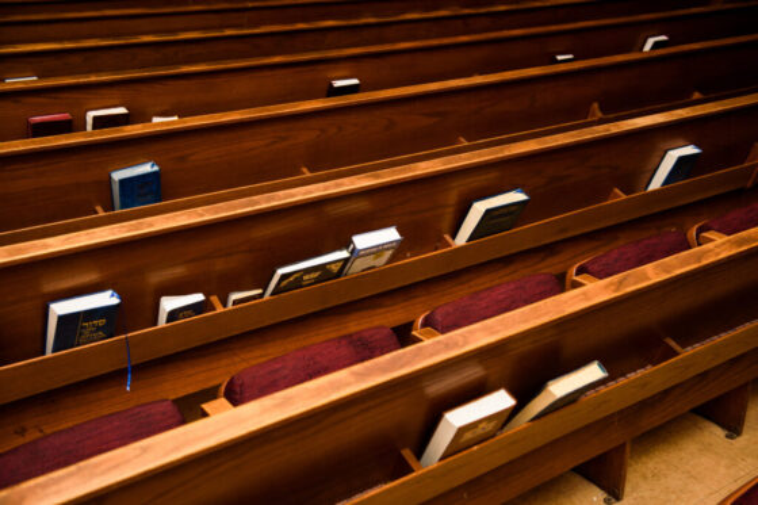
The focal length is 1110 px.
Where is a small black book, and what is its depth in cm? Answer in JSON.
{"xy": [307, 272], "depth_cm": 270.3}
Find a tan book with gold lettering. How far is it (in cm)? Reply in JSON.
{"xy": [467, 425], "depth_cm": 221.3}
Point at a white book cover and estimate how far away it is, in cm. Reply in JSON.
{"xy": [559, 393], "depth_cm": 228.7}
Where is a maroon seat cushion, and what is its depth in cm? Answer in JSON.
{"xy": [309, 363], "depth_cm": 234.0}
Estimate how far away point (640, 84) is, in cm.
389.0
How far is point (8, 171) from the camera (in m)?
2.805
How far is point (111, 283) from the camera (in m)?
2.546
